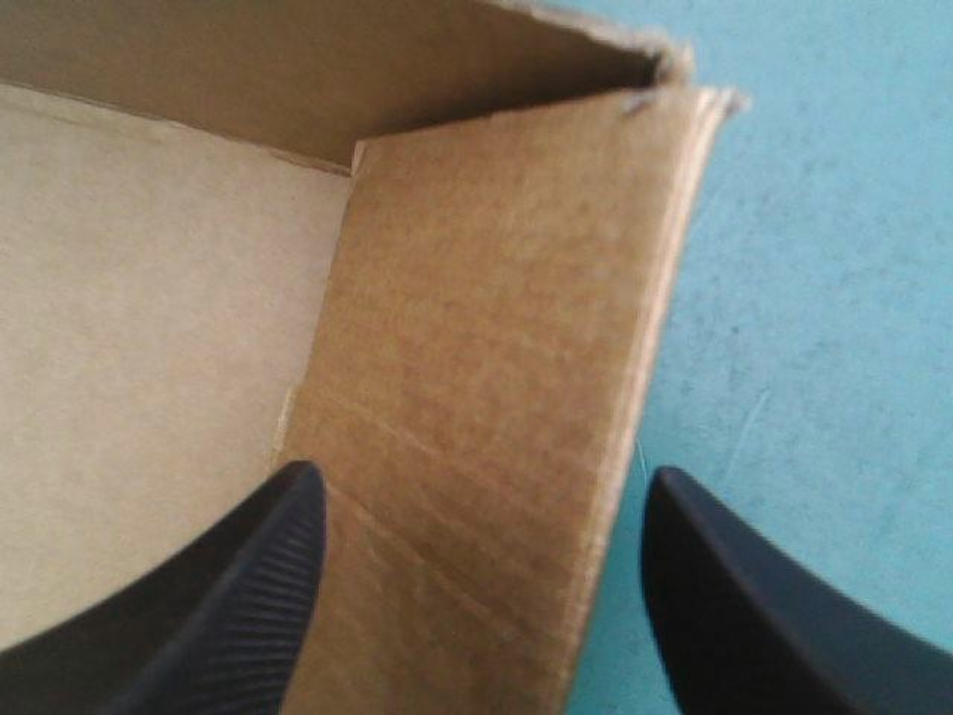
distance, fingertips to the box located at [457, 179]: 0.059 meters
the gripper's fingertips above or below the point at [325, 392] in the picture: below
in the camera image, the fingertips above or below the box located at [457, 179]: below
